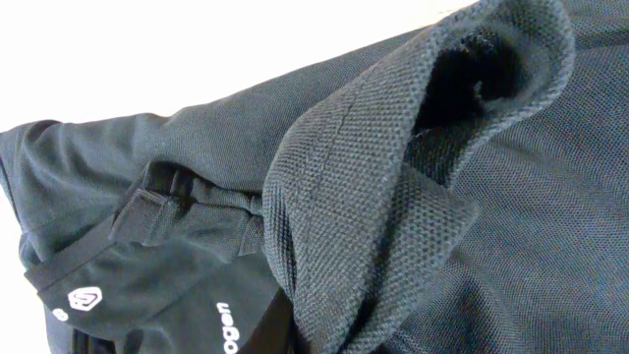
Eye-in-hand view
**What's the distance from my viewpoint to point (136,139), in meters?**
Approx. 0.175 metres

**Along the viewing direction, how far away is point (164,135), in meters?**
Approx. 0.167 metres

**Which is closer to the camera if you compare point (414,16) and point (262,22)?**
Point (414,16)

**Tell me the distance between the camera and point (164,198). (Unit: meters)**
Approx. 0.156 metres

**Camera-to-point (220,107) range, in meters?**
Approx. 0.159 metres

